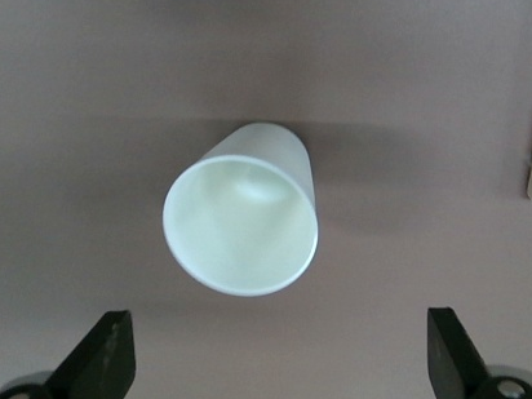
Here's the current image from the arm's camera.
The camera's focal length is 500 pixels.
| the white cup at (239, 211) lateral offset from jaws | left 3.2 cm |
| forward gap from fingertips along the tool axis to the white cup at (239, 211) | 13.7 cm |
